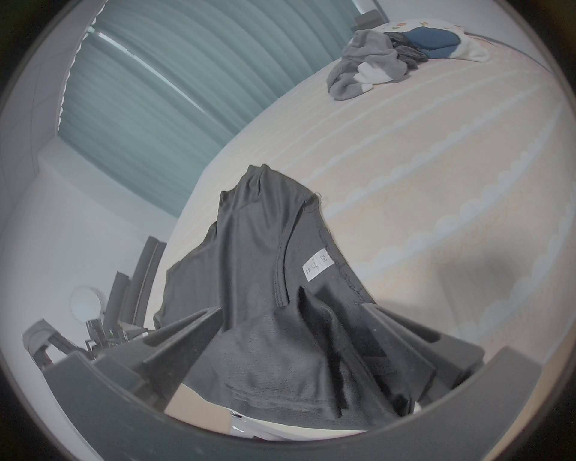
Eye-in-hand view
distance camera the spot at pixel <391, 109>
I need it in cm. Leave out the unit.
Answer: 18.1
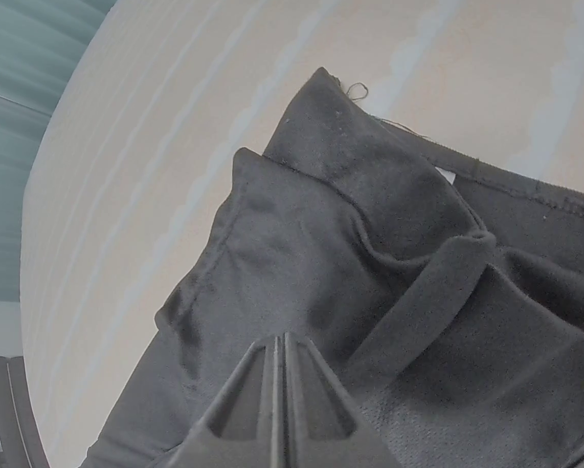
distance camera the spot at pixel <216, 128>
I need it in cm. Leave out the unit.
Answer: 18.0
